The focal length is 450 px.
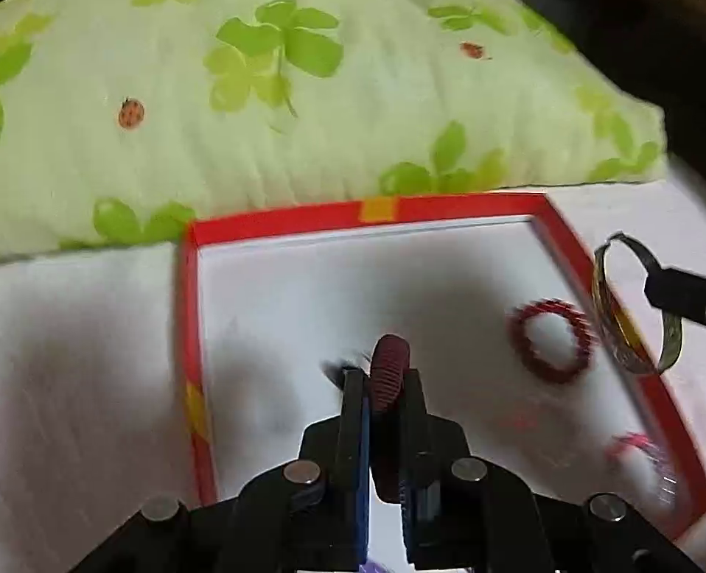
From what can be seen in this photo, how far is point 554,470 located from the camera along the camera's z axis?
8.60 inches

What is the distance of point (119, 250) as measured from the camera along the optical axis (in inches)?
11.26

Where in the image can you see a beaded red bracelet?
(548,343)

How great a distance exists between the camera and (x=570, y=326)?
28.0 centimetres

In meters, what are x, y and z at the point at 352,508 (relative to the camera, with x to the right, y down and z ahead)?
(0.000, 0.039, 0.074)

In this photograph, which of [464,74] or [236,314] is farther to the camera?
[464,74]

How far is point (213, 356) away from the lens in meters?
0.241

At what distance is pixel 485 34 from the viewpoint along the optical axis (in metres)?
0.325

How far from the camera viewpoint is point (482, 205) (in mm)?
322

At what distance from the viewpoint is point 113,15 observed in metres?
0.253

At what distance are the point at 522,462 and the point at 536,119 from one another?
0.265 metres

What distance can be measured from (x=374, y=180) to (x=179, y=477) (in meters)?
0.226

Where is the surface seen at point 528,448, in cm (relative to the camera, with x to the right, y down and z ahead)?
(9.5, 9.0, 22.5)

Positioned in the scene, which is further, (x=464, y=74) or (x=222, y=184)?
(x=464, y=74)

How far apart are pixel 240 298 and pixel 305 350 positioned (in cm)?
5.2

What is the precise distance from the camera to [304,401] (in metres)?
0.232

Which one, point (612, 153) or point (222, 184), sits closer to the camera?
point (222, 184)

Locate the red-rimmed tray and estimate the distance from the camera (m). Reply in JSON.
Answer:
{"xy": [375, 210], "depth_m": 0.303}

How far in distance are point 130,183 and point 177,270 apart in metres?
0.065

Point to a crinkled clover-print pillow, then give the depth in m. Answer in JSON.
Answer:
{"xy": [242, 93], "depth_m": 0.267}
